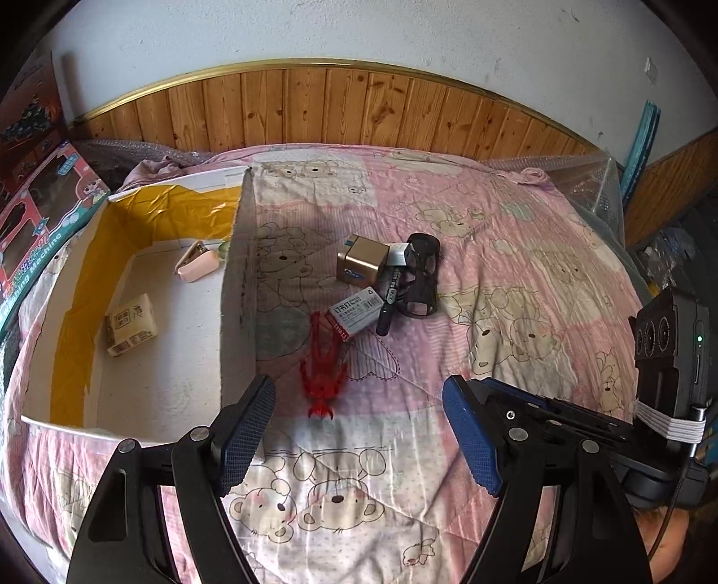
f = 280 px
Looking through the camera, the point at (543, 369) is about 30.7 centimeters away.
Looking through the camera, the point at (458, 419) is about 9.3 centimeters away.
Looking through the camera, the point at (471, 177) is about 61.3 centimeters away.
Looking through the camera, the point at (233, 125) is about 49.0 centimeters away.
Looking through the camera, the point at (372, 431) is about 24.8 centimeters away.
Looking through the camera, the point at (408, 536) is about 18.5 centimeters away.
